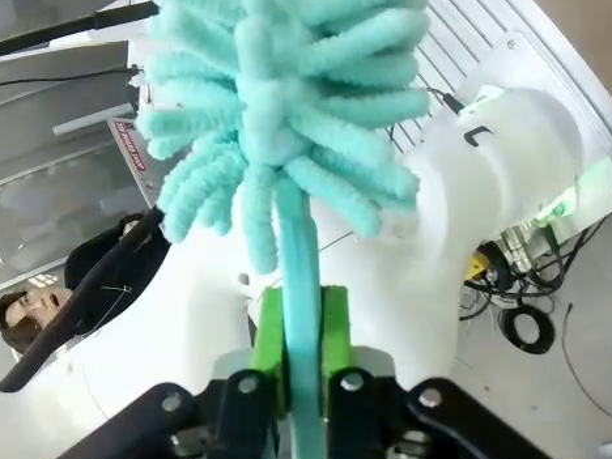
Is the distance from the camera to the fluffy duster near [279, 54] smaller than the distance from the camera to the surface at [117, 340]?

yes

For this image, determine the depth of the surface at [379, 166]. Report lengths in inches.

approximately 4.1 in

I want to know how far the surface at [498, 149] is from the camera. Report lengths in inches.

approximately 15.8 in

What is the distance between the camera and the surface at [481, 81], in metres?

approximately 0.544 m

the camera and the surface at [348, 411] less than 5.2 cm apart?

no

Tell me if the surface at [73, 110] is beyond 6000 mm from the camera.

no

